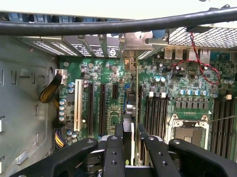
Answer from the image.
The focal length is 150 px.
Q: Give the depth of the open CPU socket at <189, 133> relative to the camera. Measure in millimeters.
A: 270 mm.
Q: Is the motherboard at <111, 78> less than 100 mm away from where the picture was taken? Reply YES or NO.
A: NO.
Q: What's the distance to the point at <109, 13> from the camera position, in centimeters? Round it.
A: 10 cm.
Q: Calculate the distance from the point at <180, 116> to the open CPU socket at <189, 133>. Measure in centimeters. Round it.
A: 4 cm.
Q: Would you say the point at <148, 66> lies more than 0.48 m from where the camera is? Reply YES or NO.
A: NO.
